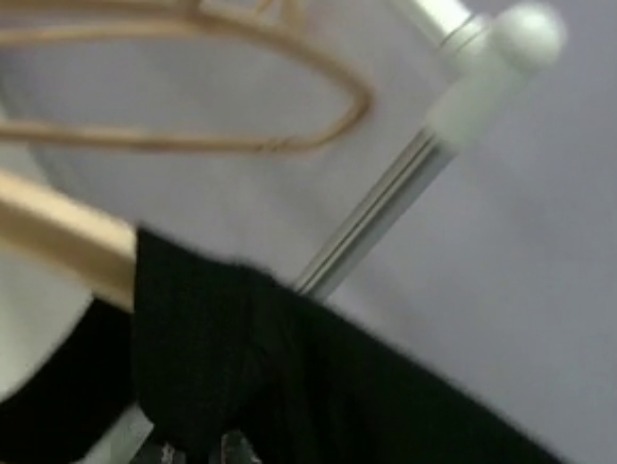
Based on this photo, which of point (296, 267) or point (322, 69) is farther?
point (296, 267)

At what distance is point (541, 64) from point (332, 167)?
1.081 feet

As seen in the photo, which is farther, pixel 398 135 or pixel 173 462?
pixel 398 135

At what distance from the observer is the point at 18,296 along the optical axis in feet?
2.38

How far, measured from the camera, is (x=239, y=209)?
74.3 cm

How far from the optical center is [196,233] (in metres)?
0.79

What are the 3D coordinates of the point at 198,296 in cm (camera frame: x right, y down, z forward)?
(-2.2, 1.3, 16.4)

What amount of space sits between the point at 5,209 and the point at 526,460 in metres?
0.13

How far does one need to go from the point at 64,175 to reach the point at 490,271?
46.2cm

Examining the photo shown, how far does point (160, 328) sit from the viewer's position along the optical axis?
158mm

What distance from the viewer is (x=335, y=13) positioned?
25.47 inches

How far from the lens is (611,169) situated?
21.39 inches

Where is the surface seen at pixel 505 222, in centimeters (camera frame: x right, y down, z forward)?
(13.1, -0.5, 59.3)

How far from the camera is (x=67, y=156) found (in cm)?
87.8

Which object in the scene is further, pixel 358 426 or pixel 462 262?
pixel 462 262

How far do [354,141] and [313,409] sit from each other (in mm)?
488

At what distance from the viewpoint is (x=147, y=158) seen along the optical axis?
809 millimetres

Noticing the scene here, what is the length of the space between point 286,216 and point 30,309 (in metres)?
0.24

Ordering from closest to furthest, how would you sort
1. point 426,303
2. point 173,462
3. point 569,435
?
point 173,462 < point 569,435 < point 426,303

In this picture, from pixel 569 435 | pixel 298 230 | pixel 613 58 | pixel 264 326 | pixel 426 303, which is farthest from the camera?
pixel 298 230

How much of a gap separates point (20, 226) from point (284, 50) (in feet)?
1.30

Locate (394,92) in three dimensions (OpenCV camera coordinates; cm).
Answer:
(5.9, -9.8, 62.4)

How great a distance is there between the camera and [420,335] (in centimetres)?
65.3
